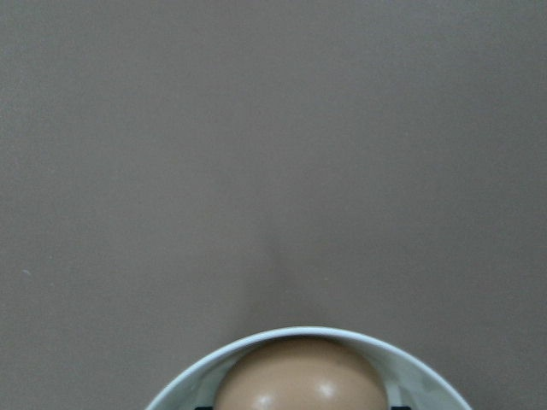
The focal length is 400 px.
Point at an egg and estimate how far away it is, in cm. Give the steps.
Position in the image: (302, 373)
Endpoints: (227, 373), (377, 373)
Size in pixels = 377 − 227 = 150 px
Actual size ≈ 5.4 cm
Distance from the camera = focal length × actual size / size in pixels = 400 × 5.4 / 150 = 14.4 cm
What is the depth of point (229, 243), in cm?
16.9
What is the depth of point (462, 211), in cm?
17.2
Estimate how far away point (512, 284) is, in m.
0.169
